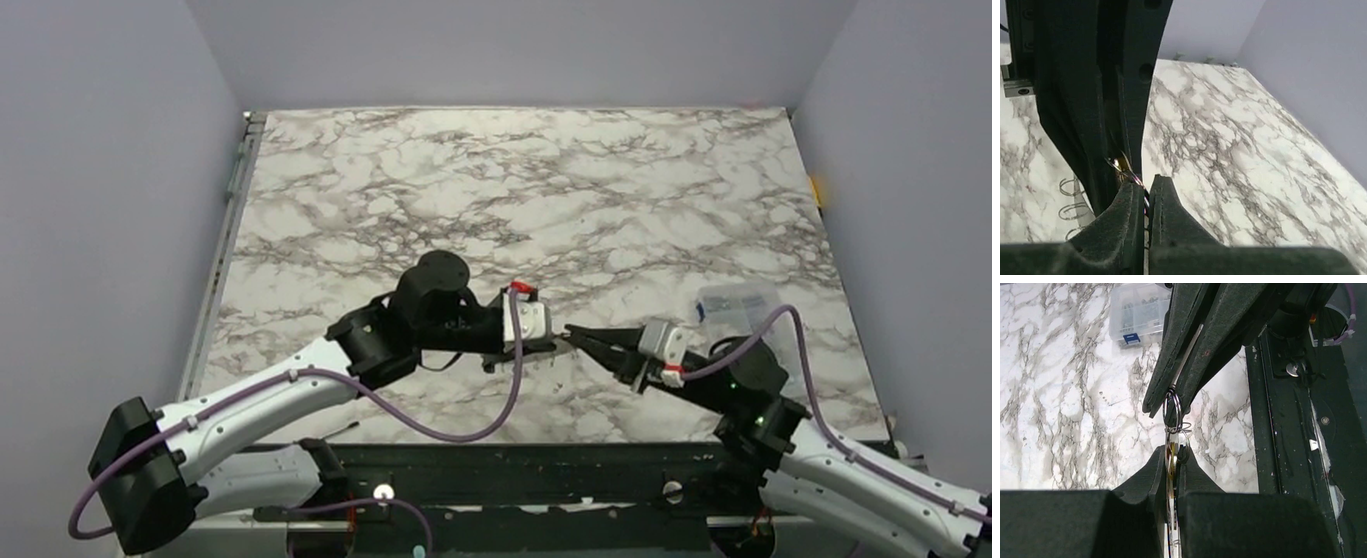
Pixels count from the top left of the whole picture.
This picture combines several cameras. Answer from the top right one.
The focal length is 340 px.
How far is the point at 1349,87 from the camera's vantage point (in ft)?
2.415

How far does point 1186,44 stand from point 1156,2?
786 mm

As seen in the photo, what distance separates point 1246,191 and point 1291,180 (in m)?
0.119

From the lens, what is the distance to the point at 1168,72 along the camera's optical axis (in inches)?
30.65

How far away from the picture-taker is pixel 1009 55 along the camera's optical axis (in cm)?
60.5

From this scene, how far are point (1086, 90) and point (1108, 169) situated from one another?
3.9 centimetres

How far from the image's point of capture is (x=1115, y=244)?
0.075 m

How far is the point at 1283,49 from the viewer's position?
877 mm

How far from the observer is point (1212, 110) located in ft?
2.367

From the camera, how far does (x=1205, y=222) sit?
0.474 m

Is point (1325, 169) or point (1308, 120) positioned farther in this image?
point (1308, 120)

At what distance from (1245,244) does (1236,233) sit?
20 mm

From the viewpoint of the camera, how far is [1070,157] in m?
0.182

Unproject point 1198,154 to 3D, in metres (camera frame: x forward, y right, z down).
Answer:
(0.585, 0.026, 0.031)

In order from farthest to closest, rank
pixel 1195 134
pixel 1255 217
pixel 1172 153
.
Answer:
pixel 1195 134 → pixel 1172 153 → pixel 1255 217

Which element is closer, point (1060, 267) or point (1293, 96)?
point (1060, 267)

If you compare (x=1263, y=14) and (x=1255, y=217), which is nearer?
(x=1255, y=217)

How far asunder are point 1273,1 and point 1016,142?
739 millimetres

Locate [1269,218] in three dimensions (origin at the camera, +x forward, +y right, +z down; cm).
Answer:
(52.9, 13.3, 12.6)

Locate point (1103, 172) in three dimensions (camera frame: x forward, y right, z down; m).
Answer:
(0.158, -0.038, 0.017)

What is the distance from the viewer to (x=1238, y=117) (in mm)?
740

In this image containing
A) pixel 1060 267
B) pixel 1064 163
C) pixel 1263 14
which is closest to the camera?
pixel 1060 267

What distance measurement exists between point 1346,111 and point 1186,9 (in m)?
0.439
